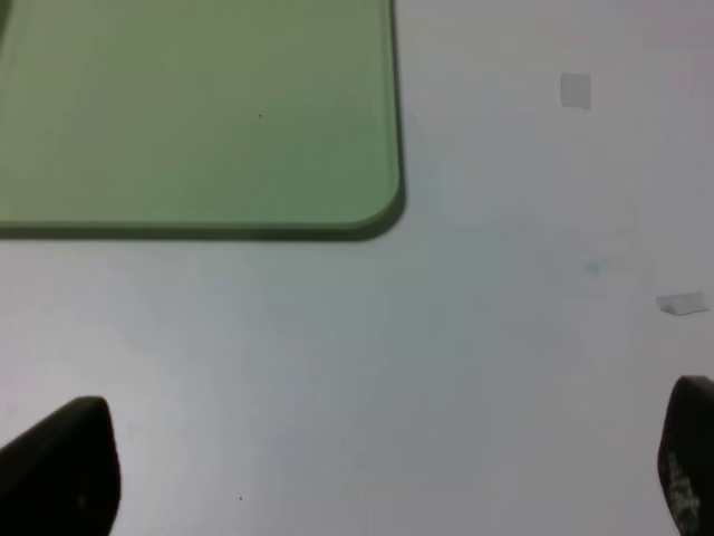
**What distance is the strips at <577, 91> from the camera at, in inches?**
About 18.4 in.

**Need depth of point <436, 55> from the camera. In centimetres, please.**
I'd say 48.0 cm.

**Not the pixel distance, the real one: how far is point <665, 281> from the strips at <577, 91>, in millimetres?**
Just about 148 mm.

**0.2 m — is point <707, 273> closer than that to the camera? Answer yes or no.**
No

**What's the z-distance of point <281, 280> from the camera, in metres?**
I'd say 0.391 m.

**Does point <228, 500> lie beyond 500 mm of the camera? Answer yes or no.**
No

